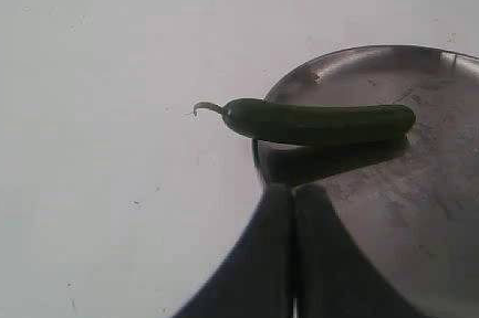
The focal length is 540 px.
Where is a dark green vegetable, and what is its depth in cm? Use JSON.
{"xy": [251, 117], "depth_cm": 34.6}
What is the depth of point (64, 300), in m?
0.272
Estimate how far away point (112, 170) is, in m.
0.347
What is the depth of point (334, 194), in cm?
33.9
